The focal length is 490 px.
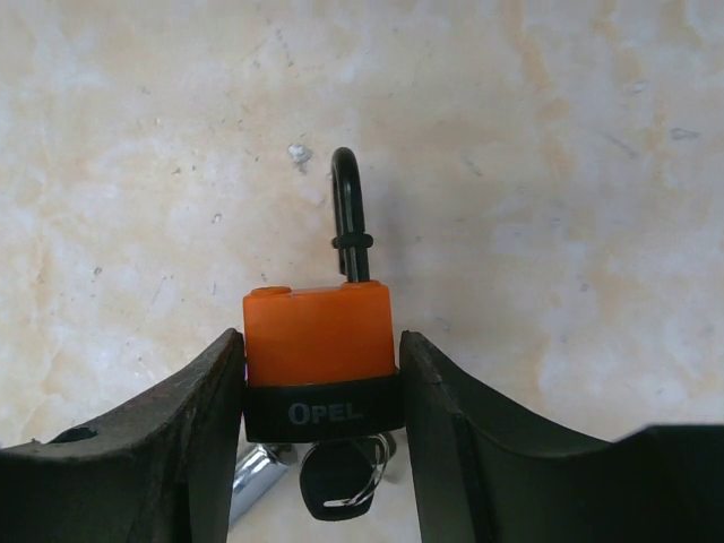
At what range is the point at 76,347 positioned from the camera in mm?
187

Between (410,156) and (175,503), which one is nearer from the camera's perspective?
(175,503)

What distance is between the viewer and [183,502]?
0.248 ft

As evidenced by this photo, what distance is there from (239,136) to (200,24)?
0.042 metres

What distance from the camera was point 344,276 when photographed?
0.621ft

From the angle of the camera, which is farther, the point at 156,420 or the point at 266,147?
the point at 266,147

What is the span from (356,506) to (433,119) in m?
0.135

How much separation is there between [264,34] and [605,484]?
17.8 centimetres

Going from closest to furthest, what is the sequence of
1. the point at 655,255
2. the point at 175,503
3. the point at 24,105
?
the point at 175,503 < the point at 24,105 < the point at 655,255

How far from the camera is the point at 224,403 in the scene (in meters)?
0.105

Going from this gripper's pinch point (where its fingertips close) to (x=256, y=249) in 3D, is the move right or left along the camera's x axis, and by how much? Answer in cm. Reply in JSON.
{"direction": "left", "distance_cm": 3.1}

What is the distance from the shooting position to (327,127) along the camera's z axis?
0.181 m

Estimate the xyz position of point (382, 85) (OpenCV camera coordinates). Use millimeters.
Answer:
(7, -68, 181)

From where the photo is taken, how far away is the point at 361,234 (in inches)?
5.62

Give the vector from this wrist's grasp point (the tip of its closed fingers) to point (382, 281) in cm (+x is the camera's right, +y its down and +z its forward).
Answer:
(1.8, -1.8, 4.2)

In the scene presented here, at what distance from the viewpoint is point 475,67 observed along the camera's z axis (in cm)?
18.2

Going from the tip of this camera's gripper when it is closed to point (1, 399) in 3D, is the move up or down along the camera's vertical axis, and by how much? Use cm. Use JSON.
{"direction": "down", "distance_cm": 3.0}

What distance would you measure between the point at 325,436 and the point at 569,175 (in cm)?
13.4

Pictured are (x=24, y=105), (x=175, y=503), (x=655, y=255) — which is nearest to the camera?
(x=175, y=503)

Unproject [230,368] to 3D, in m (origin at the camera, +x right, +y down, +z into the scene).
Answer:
(-0.031, 0.023, 0.114)

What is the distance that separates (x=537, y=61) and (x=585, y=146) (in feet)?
0.119

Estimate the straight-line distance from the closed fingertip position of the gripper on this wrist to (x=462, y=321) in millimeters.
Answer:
67

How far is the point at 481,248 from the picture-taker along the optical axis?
191 millimetres

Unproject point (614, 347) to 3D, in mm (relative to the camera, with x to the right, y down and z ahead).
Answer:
(102, 31, 200)

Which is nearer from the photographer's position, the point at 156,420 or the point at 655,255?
the point at 156,420

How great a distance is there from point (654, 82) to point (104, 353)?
23.5cm

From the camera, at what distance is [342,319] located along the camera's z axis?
131mm
